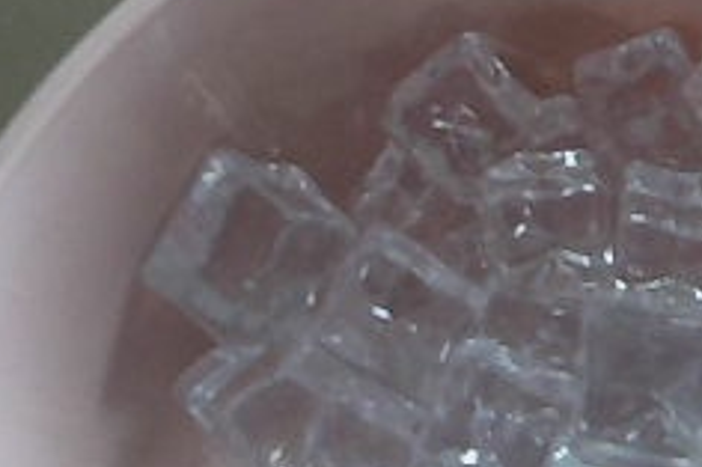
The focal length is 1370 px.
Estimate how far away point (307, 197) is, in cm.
22.5
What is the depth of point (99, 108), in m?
0.177
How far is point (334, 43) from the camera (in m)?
0.207
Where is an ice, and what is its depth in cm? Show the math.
Location: (251, 245)
Edges: (202, 323), (299, 170)
Apparent size = sqrt((299 - 202)^2 + (323 - 170)^2) = 181 px
True size: about 2.9 cm
Depth = focal length * true size / apparent size = 1370 * 2.9 / 181 = 22.0 cm
